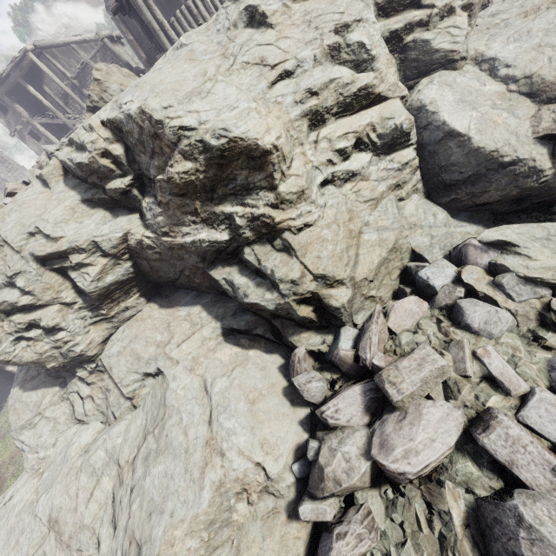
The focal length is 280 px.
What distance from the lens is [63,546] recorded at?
6590 mm

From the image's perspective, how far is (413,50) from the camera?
6188mm

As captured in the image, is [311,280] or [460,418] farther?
[311,280]

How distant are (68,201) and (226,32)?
17.1 ft

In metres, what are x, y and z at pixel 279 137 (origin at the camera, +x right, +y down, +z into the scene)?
(0.02, -2.36, 4.68)

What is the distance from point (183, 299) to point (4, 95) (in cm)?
3100

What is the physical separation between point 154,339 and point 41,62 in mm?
29641

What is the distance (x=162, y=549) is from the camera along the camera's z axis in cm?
441

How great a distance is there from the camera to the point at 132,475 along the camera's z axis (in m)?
5.95

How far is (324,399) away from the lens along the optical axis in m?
5.40

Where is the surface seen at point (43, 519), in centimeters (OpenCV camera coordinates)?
(-599, 614, 708)

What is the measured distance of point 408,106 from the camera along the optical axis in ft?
20.1

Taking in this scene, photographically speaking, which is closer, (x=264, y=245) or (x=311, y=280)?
(x=311, y=280)

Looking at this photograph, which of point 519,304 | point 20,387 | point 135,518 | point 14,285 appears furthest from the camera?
point 20,387

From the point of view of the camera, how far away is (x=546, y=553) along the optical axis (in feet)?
9.10

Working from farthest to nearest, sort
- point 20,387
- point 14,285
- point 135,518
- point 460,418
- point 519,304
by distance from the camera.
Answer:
point 20,387
point 14,285
point 135,518
point 519,304
point 460,418

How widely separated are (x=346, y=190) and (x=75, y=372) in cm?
929

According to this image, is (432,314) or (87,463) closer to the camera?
(432,314)

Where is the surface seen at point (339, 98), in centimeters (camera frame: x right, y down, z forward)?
(120, -350, 543)

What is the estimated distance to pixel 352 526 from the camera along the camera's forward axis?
393 centimetres

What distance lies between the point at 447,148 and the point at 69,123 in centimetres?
3233

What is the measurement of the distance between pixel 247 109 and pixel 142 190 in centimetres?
314

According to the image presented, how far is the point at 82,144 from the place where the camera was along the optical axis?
19.2 feet
